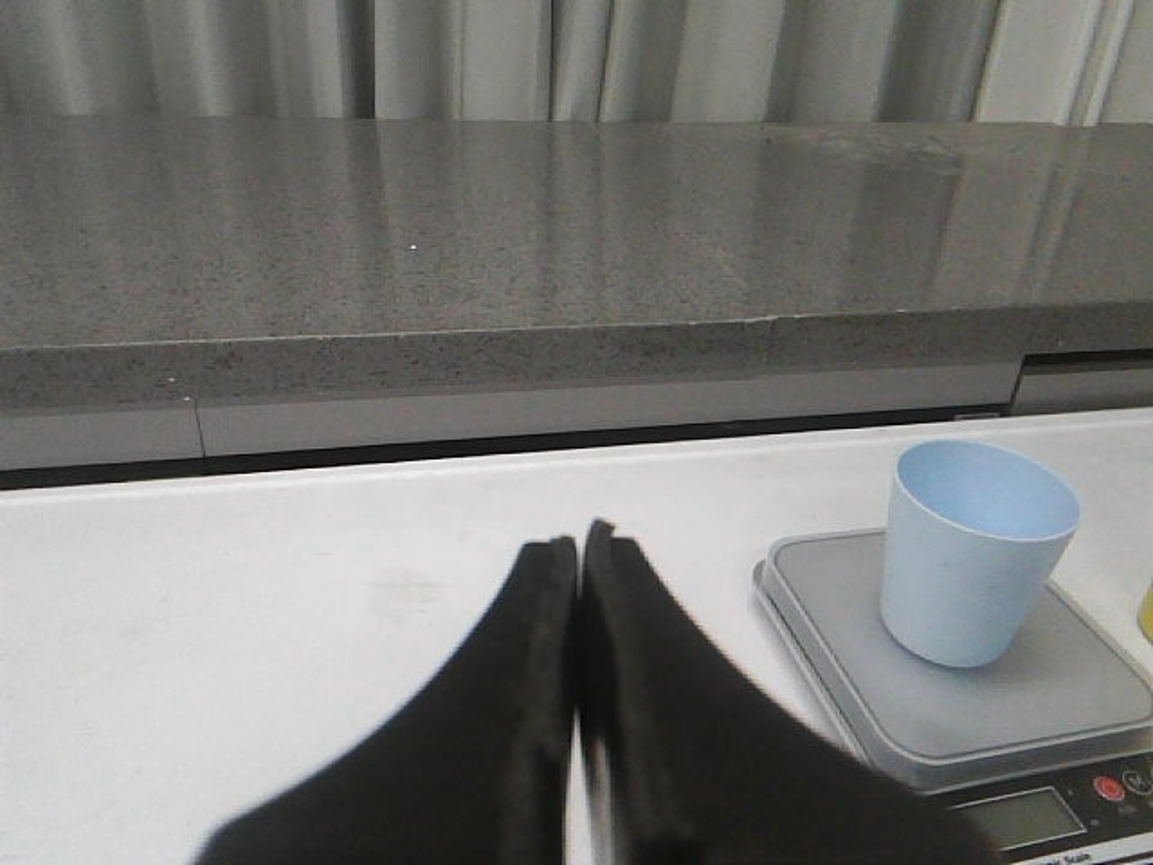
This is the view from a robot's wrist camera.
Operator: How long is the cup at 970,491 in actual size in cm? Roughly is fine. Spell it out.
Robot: Ten centimetres.
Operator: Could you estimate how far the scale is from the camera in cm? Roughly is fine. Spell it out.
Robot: Thirty-seven centimetres.
